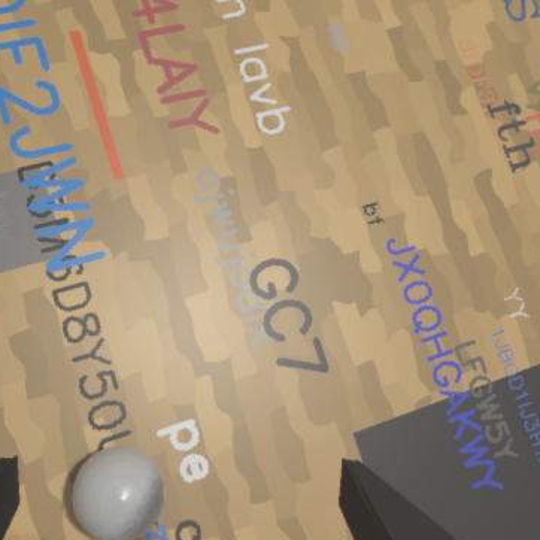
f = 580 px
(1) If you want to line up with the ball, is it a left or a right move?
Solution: left
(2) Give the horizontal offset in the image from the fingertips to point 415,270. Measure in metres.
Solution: 0.113 to the right
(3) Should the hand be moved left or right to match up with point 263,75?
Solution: right
